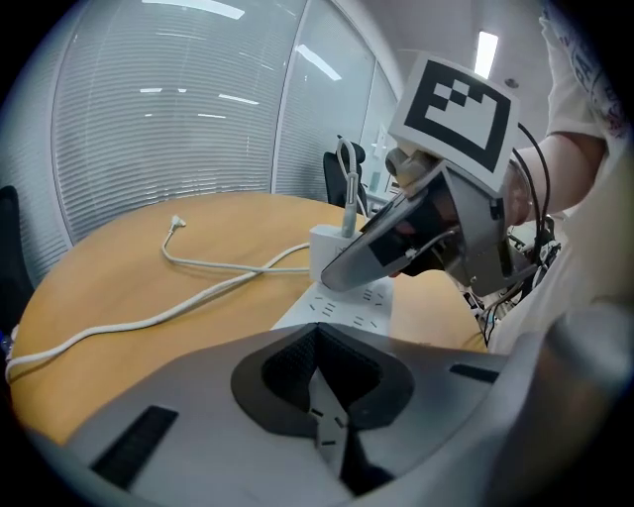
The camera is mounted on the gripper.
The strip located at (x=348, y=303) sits 14 centimetres from the camera.
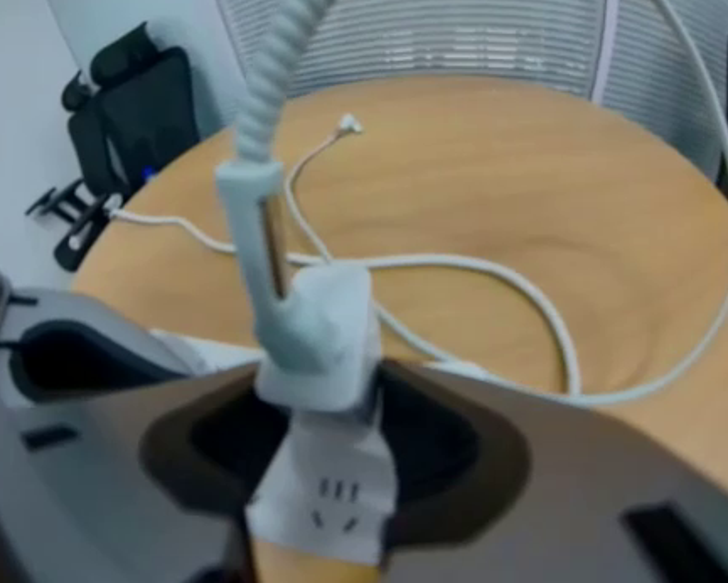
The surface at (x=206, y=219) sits 26 centimetres from the camera.
